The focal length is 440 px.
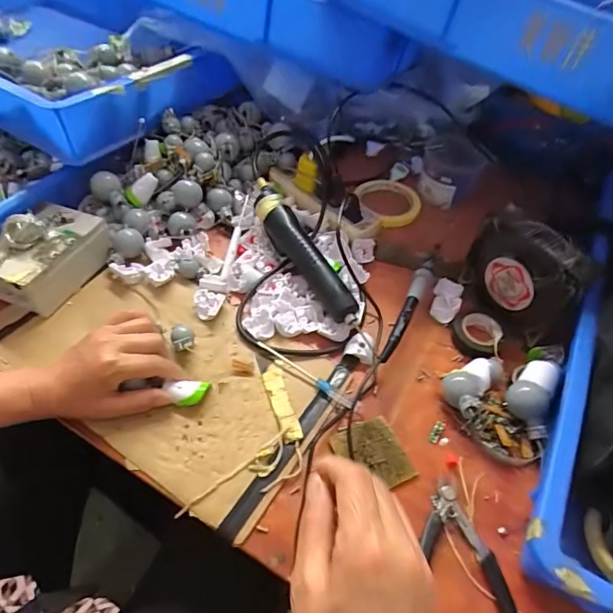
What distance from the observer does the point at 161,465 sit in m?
0.392

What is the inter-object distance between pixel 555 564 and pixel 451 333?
0.270 meters

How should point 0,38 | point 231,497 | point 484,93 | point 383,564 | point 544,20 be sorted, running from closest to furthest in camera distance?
point 383,564 → point 231,497 → point 544,20 → point 484,93 → point 0,38

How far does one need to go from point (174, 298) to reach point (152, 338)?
0.333ft

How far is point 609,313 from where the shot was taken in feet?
1.364

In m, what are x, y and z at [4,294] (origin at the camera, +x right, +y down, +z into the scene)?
(-0.340, -0.014, 0.492)

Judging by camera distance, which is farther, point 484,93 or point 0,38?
point 0,38

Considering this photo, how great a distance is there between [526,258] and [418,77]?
0.449 metres

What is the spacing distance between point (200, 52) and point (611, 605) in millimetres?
726

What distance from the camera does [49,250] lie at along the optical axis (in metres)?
0.483

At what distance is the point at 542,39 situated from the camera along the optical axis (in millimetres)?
437

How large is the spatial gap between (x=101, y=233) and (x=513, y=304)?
1.586 ft

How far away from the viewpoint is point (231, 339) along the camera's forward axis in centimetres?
48.0

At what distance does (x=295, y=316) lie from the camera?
50.1 centimetres

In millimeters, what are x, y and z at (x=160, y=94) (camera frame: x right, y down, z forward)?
(-211, -306, 630)

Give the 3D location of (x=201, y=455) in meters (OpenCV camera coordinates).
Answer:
(-0.096, 0.136, 0.399)

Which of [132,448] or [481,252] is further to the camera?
[481,252]

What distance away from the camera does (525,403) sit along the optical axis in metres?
0.416

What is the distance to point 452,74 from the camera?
67.4 cm

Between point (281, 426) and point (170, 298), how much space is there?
212mm

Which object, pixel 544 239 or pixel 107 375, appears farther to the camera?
pixel 544 239

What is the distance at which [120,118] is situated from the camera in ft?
1.837

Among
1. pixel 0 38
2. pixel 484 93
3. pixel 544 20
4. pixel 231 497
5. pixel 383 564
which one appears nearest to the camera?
pixel 383 564
